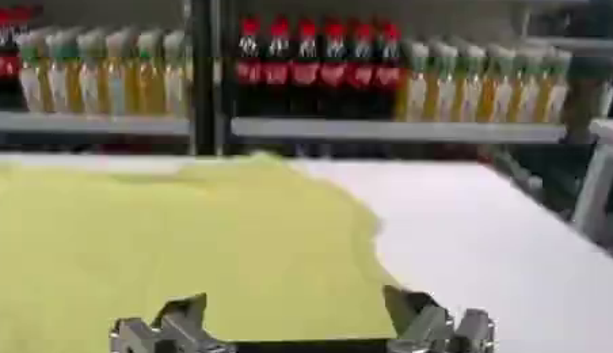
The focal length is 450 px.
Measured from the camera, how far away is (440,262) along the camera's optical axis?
0.442 metres

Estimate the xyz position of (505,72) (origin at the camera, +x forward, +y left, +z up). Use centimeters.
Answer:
(119.0, -50.8, 26.4)

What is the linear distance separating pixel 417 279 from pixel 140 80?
96.5 cm

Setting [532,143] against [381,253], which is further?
[532,143]

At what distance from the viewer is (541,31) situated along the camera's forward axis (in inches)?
57.60

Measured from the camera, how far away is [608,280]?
0.432 m

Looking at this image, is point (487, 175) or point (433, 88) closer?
point (487, 175)

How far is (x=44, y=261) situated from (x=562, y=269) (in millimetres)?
497

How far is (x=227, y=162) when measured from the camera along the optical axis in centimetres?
67.7

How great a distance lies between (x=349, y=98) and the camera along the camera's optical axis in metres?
1.198

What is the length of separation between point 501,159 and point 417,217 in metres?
0.987

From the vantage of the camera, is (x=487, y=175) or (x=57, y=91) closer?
(x=487, y=175)

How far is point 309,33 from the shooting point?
3.772 feet

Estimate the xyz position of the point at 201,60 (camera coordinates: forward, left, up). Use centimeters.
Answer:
(103.1, 24.1, 26.2)

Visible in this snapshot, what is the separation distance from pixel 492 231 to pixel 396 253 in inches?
5.36

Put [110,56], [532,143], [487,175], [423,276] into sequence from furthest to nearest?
[532,143], [110,56], [487,175], [423,276]

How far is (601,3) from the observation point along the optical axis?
114.2cm

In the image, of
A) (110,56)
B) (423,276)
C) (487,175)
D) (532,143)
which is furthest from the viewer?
(532,143)

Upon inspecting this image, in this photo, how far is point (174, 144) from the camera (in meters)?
1.375

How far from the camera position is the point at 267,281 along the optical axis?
1.293 ft

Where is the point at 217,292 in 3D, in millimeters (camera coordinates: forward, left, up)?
(374, 76, -99)

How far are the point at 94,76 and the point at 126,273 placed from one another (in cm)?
90.3

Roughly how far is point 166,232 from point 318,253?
0.529 feet
